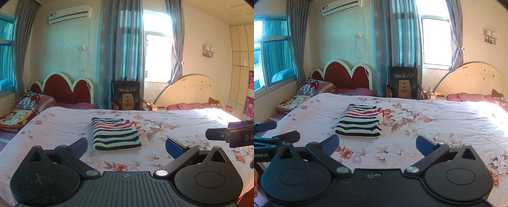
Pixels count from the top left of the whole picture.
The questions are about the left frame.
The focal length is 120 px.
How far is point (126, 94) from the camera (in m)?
1.85
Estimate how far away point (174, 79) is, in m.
2.06
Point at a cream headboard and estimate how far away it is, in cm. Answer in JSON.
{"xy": [190, 92], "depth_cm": 217.4}
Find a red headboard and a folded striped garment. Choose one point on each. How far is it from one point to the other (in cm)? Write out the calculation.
Red headboard: pixel (63, 89), depth ≈ 188.2 cm
Folded striped garment: pixel (115, 134), depth ≈ 55.0 cm
Difference across the image ≈ 118.2 cm
Depth difference = 188.2 − 55.0 = 133.2 cm
Total distance = √(difference across the image² + depth difference²) = √(118.2² + 133.2²) = 178.1 cm
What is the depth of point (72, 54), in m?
1.78
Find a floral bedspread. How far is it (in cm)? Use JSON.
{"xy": [166, 127], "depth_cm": 72.6}
